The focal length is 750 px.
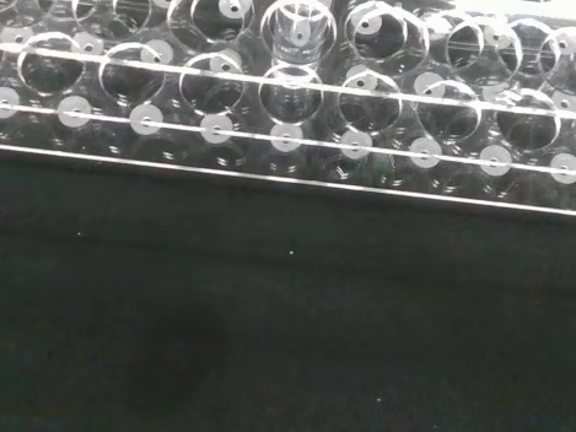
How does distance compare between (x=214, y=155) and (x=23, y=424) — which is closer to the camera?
(x=23, y=424)

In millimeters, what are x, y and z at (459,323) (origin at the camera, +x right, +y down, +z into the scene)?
(56, 35, 243)

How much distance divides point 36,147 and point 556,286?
178 mm

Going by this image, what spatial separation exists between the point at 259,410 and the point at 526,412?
8.3 centimetres

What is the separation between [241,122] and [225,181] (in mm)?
26

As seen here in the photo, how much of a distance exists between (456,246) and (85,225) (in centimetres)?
12.2

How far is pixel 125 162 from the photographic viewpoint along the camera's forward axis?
0.25 m

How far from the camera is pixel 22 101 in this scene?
0.768 feet

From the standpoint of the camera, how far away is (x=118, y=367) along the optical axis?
0.759 feet

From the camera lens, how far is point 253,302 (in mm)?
240

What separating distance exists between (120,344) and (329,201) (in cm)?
8.2

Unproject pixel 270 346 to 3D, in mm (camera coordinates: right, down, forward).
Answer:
(-5, 41, 236)

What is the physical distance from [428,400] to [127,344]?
95 mm

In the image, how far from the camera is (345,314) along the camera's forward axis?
241 millimetres

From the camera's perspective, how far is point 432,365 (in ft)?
0.78

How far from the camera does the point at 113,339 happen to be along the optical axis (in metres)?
0.23

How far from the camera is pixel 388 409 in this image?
0.23 metres

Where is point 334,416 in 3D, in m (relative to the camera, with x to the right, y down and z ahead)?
(0.014, 0.062, 0.231)

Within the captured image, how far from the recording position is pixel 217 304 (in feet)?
0.79

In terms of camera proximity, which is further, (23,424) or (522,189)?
(522,189)
